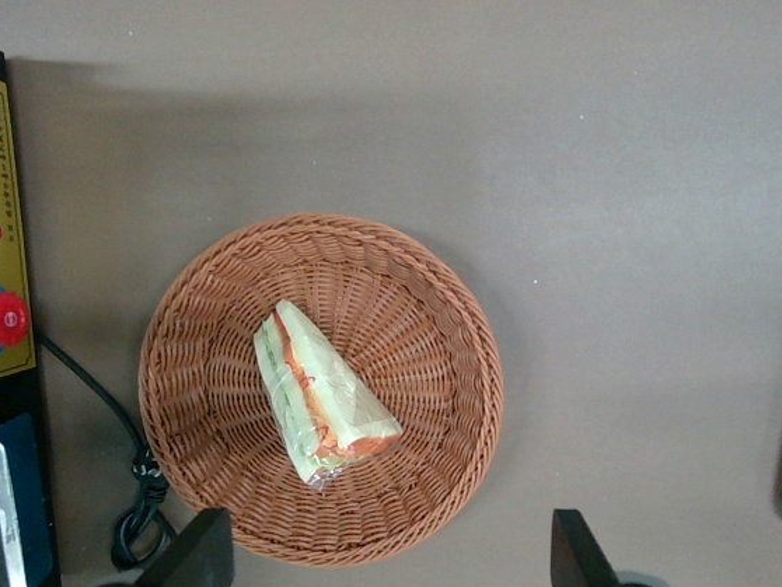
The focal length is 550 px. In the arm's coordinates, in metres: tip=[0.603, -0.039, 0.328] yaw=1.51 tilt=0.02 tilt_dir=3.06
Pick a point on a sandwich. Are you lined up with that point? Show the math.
Sandwich: at (321, 395)
Spot straight below the gripper: (420, 353)
Offset right in the picture: about -0.068 m
Offset up in the picture: about -0.016 m
Picture right, in the arm's axes = (cos(yaw), sin(yaw)) = (cos(1.51), sin(1.51)) = (0.061, 0.998)
Picture up, in the arm's axes = (-sin(yaw), cos(yaw)) = (-0.998, 0.061)
Move = offset right * picture right + offset up * picture up = -0.068 * (0.061, 0.998) + (-0.016) * (-0.998, 0.061) = (0.012, -0.069) m
Target = tip + move = (0.603, -0.039) + (0.012, -0.069) = (0.615, -0.108) m
Distance to move = sqrt(0.012^2 + (-0.069)^2) = 0.070 m
Lined up (within 0.02 m)? 0.070 >= 0.02, so no
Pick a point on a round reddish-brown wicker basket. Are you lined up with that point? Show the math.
Round reddish-brown wicker basket: at (419, 301)
Spot straight below the gripper: (420, 353)
Offset right in the picture: about 0.000 m
Offset up in the picture: about 0.043 m
Picture right, in the arm's axes = (cos(yaw), sin(yaw)) = (cos(1.51), sin(1.51)) = (0.061, 0.998)
Picture up, in the arm's axes = (-sin(yaw), cos(yaw)) = (-0.998, 0.061)
Move = offset right * picture right + offset up * picture up = 0.000 * (0.061, 0.998) + 0.043 * (-0.998, 0.061) = (-0.043, 0.003) m
Target = tip + move = (0.603, -0.039) + (-0.043, 0.003) = (0.560, -0.036) m
Distance to move = sqrt((-0.043)^2 + 0.003^2) = 0.043 m
Lined up (within 0.02 m)? 0.043 >= 0.02, so no
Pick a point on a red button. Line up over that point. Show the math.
Red button: at (3, 320)
Spot straight below the gripper: (420, 353)
Offset right in the picture: about -0.317 m
Offset up in the picture: about 0.039 m
Picture right, in the arm's axes = (cos(yaw), sin(yaw)) = (cos(1.51), sin(1.51)) = (0.061, 0.998)
Picture up, in the arm's axes = (-sin(yaw), cos(yaw)) = (-0.998, 0.061)
Move = offset right * picture right + offset up * picture up = -0.317 * (0.061, 0.998) + 0.039 * (-0.998, 0.061) = (-0.058, -0.314) m
Target = tip + move = (0.603, -0.039) + (-0.058, -0.314) = (0.545, -0.353) m
Distance to move = sqrt((-0.058)^2 + (-0.314)^2) = 0.319 m
Lined up before the move (within 0.02 m)? 0.319 >= 0.02, so no
